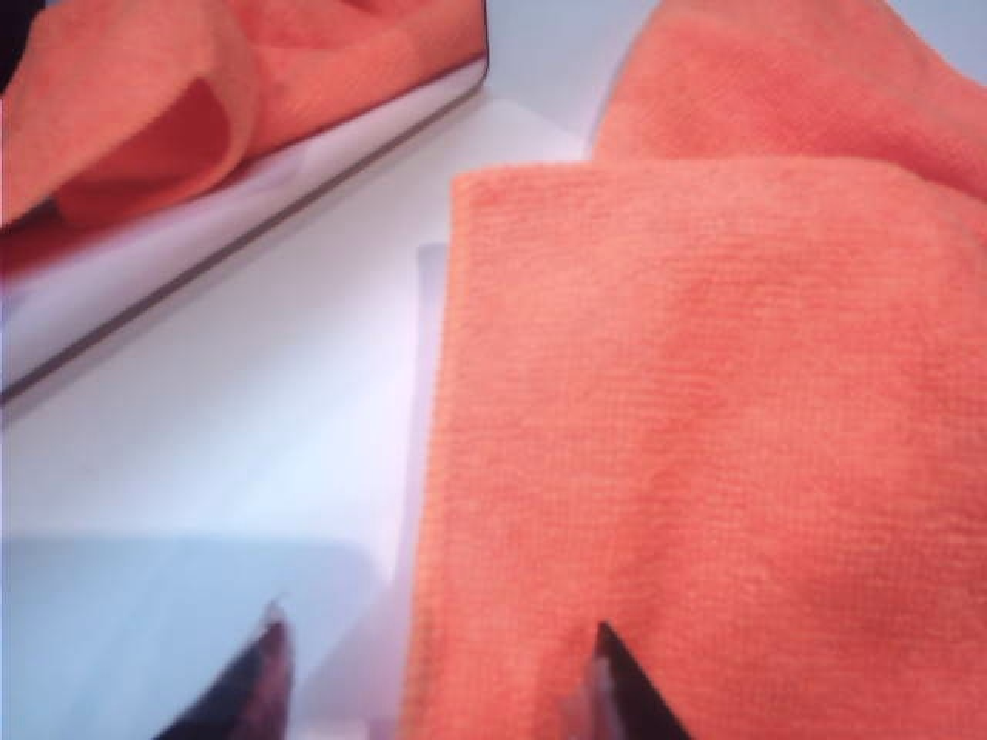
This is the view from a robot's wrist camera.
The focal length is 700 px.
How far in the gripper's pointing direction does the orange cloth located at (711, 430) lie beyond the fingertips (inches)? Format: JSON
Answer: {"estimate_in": 1.5}
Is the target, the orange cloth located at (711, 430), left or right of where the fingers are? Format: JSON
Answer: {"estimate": "right"}
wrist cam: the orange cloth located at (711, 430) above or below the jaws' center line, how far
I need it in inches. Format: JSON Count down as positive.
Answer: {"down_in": -0.4}
